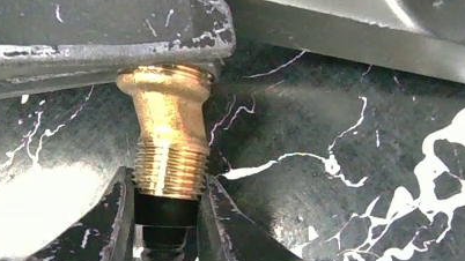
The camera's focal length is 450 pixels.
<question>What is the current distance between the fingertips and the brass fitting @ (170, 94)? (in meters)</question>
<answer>0.044 meters</answer>
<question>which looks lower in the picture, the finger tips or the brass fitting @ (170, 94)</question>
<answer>the finger tips</answer>
